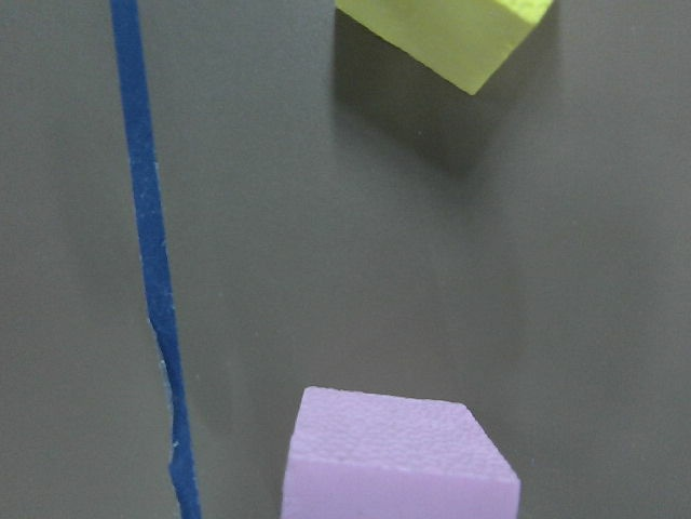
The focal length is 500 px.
Is it the case that the point at (x=443, y=475) is closer to the camera than the point at (x=326, y=243)? -> yes
Can you tell if the point at (x=260, y=131) is more than 10 inches away from the camera? -> no
From the point at (x=443, y=475), how far is the point at (x=326, y=243)? In inches, please. Leave out the unit. -> 3.6
In three-dimensional space, how far apart are the point at (x=394, y=210) and the point at (x=507, y=291)? In inches, please. Leave out the unit. -> 2.0
Compute the norm of the vector from the point at (x=260, y=131) to the point at (x=646, y=36). In inches, please. Leave out the unit. -> 5.7
